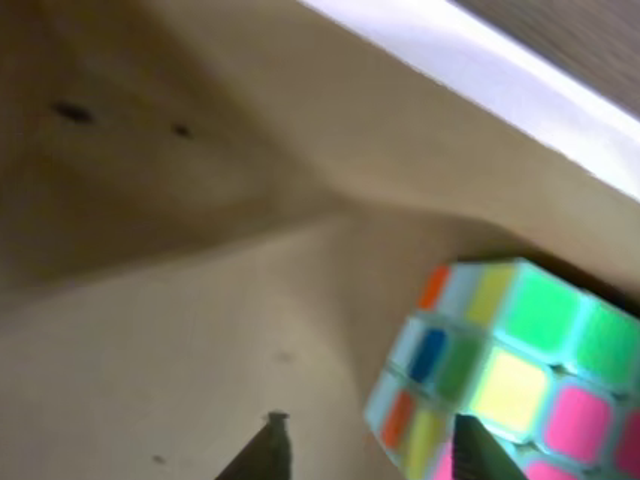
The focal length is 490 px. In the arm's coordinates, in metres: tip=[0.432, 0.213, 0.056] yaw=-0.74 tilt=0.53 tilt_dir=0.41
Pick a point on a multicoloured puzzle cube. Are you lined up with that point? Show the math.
Multicoloured puzzle cube: at (519, 353)
Where the gripper would land: (313, 387)
Offset right in the image ~ 0.038 m
Offset up in the image ~ 0.016 m
Image right, in the arm's axes = (cos(yaw), sin(yaw)) = (cos(-0.74), sin(-0.74)) = (0.738, -0.674)
Image up, in the arm's axes = (-sin(yaw), cos(yaw)) = (0.674, 0.738)
Move = offset right * image right + offset up * image up = 0.038 * (0.738, -0.674) + 0.016 * (0.674, 0.738) = (0.039, -0.014) m
New position = tip + move = (0.432, 0.213) + (0.039, -0.014) = (0.471, 0.199) m
Length of the move = sqrt(0.039**2 + (-0.014)**2) = 0.041 m
Lined up (within 0.02 m)? 0.041 >= 0.02, so no
